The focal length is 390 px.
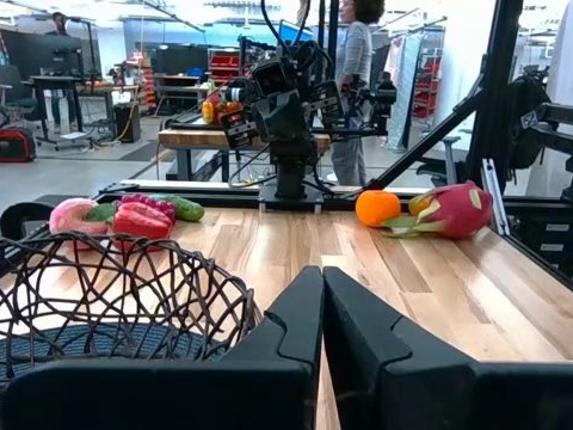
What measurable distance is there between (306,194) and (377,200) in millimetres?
153

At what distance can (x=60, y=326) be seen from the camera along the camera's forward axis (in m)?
0.39

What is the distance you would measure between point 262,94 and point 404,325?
2.001 feet

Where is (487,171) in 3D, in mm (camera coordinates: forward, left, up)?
(726, -383, 83)

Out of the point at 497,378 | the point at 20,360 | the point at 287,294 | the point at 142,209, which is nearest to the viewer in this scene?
the point at 497,378

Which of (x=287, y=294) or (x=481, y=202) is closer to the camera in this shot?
(x=287, y=294)

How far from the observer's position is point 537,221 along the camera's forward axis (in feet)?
2.51

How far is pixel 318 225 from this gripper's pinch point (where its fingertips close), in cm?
57.5

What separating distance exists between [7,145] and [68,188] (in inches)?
64.86

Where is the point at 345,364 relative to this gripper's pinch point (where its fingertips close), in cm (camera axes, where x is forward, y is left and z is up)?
(-3.2, 0.0, -1.0)

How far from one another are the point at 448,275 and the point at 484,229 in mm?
218

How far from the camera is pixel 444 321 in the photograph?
1.375 ft

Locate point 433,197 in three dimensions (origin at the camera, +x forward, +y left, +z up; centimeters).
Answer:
(64.8, -24.9, 2.9)

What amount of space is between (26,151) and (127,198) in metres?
4.98

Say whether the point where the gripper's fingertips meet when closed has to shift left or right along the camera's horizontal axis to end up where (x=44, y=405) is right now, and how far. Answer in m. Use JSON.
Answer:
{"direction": "left", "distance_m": 0.034}

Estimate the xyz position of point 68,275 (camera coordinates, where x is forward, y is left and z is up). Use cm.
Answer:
(49.6, 27.9, -7.7)

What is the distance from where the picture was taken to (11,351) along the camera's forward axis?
0.35 meters

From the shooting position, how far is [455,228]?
2.043 ft

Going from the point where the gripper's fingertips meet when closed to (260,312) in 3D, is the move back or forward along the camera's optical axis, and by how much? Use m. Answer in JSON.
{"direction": "forward", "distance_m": 0.322}

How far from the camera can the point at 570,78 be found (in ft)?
8.59

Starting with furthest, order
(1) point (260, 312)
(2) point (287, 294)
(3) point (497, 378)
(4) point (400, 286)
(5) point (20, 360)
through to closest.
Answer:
1. (4) point (400, 286)
2. (1) point (260, 312)
3. (5) point (20, 360)
4. (2) point (287, 294)
5. (3) point (497, 378)

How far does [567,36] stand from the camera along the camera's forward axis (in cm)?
261.8

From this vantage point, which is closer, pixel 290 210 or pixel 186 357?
pixel 186 357

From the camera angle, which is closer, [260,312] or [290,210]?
[260,312]

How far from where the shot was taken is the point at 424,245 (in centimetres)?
61.3

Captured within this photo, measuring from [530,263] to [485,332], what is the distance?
0.740 ft

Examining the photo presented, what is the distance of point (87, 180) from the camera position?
3.90 m
